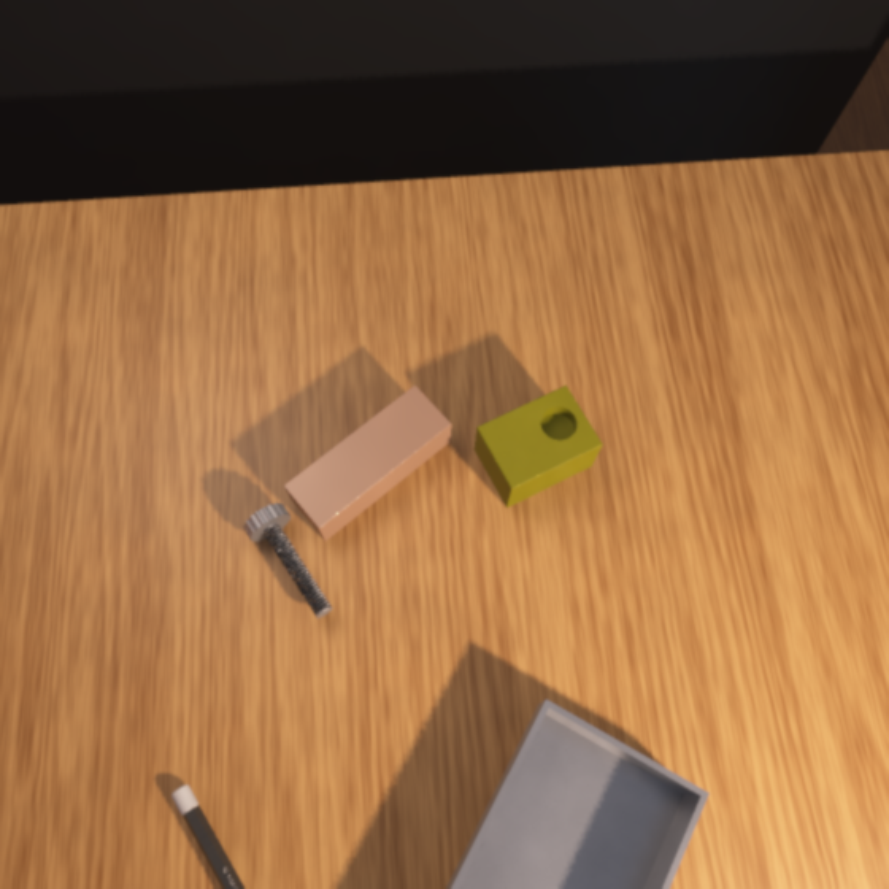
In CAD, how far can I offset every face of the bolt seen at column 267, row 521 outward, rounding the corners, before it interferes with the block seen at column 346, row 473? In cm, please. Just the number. 0.6
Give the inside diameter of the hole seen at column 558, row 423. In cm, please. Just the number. 2.3
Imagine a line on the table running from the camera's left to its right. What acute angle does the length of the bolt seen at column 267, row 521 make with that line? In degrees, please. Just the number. 55
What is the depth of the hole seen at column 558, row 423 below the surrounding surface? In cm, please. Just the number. 1.1
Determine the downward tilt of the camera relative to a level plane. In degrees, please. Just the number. 69
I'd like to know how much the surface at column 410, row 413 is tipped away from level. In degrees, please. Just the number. 0
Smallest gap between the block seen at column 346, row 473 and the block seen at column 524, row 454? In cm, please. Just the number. 1.7
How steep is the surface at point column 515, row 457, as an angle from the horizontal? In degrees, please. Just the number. 0
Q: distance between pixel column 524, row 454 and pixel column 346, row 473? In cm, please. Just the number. 11.1
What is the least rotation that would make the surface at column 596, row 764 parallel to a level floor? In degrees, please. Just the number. 0
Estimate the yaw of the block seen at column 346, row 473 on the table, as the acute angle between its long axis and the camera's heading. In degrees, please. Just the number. 48
